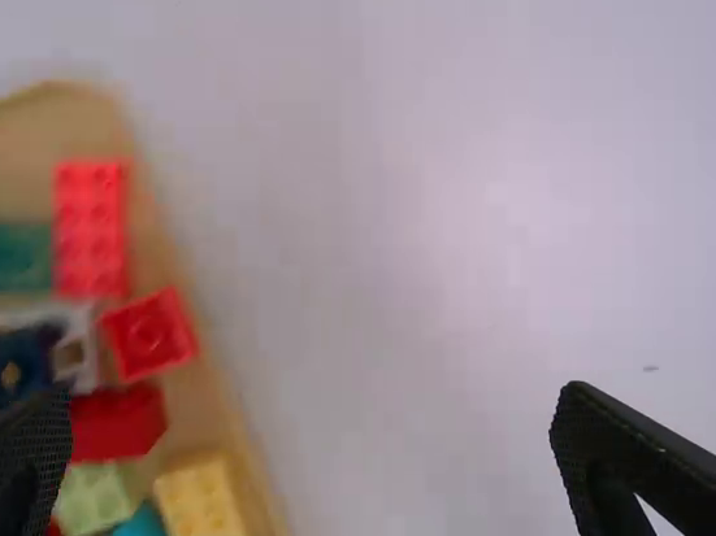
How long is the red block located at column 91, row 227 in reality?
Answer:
62 mm.
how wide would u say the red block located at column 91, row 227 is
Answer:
It measures about 32 mm.
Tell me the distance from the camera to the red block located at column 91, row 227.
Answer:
The depth is 229 mm.
